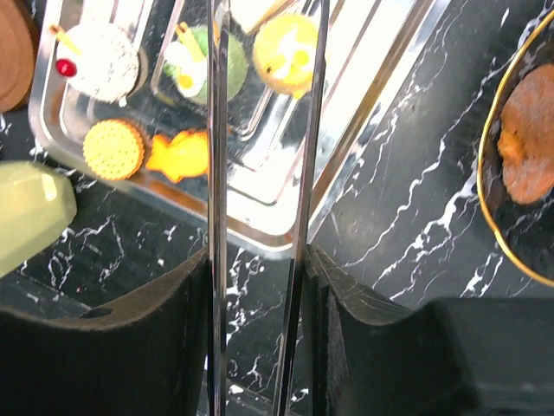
> Which side, right or left, should the arm veer to avoid clipping the brown slice at (18,29)?
right
> Suppose a robot drags the tray at (377,36) a little to the left. Relative to the image, is that toward the centre or away from the centre?
toward the centre
